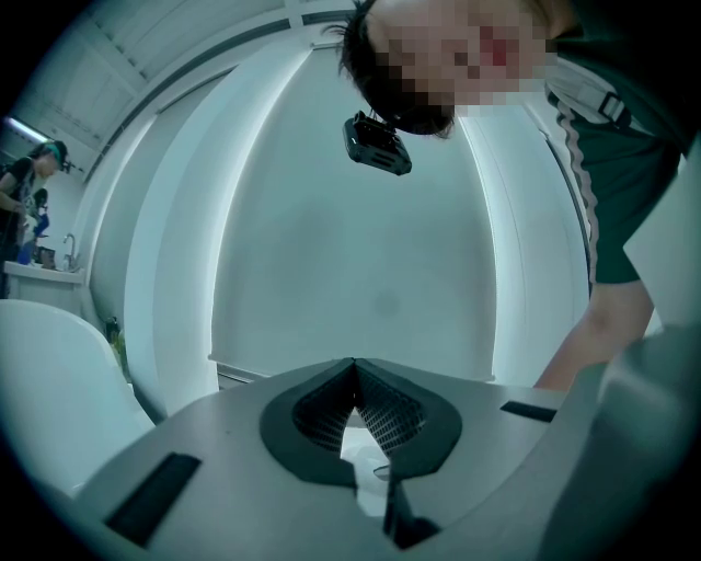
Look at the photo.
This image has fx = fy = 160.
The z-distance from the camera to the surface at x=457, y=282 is 35 centimeters.
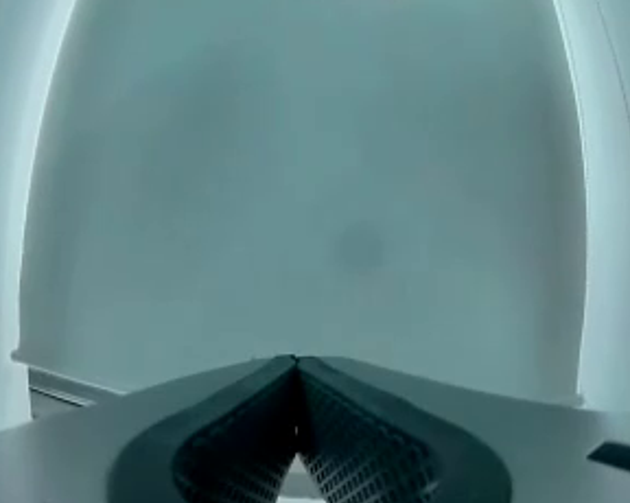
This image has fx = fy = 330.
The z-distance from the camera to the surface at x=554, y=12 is 35 centimeters.
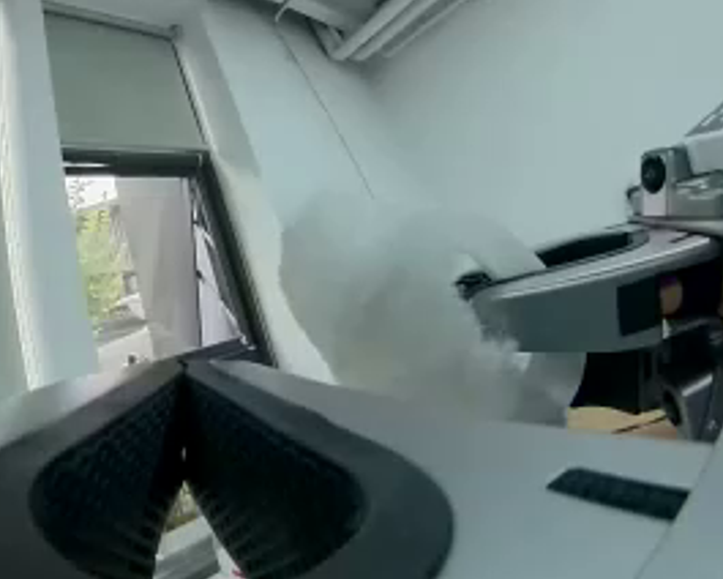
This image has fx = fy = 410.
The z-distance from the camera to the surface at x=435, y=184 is 259 centimeters.
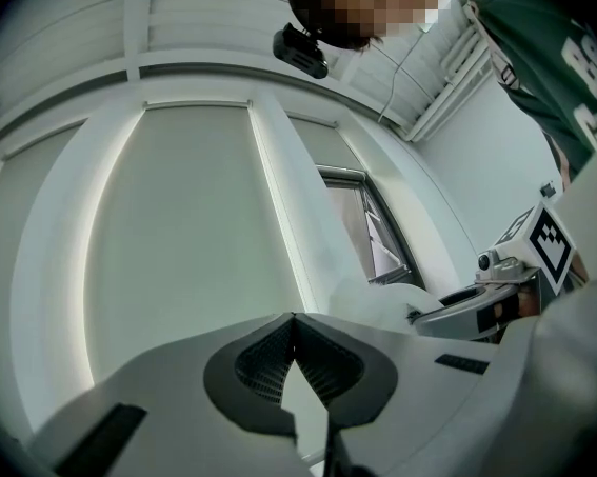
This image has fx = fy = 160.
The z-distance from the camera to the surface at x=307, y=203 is 47 centimeters.
